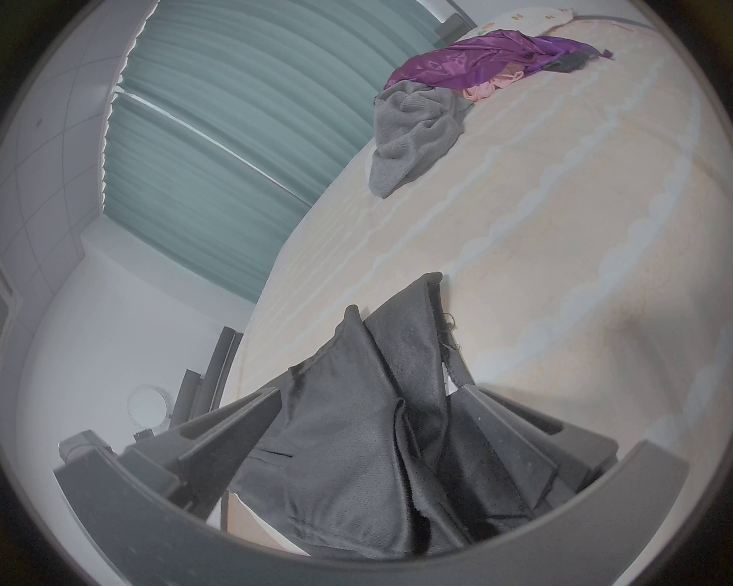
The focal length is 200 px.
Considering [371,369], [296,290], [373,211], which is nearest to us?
[371,369]

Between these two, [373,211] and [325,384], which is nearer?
[325,384]

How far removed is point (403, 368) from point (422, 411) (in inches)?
1.20

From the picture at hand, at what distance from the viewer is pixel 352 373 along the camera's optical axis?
0.15 meters

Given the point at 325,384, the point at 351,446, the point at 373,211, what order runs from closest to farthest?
the point at 351,446 < the point at 325,384 < the point at 373,211

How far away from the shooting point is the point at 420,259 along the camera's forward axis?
0.17 m

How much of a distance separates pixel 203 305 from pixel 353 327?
2610mm

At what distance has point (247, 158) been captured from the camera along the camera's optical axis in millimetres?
1207

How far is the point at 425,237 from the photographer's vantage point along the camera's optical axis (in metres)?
0.18

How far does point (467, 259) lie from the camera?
0.446ft

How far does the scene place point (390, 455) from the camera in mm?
88

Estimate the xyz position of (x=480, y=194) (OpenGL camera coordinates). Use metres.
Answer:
(0.102, 0.088, -0.149)

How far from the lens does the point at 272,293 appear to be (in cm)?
73.2

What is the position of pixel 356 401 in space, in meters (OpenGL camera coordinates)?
(-0.007, -0.079, -0.135)

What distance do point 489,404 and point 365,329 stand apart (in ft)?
0.37

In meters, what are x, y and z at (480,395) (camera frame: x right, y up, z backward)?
(0.052, -0.046, -0.076)

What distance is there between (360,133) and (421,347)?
1.55 m

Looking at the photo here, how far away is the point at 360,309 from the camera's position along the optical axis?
213mm

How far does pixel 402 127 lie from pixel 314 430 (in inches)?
15.35

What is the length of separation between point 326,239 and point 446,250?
0.36 m

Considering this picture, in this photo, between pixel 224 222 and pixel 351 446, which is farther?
pixel 224 222

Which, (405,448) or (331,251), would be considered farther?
(331,251)

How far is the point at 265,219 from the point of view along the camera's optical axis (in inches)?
63.47
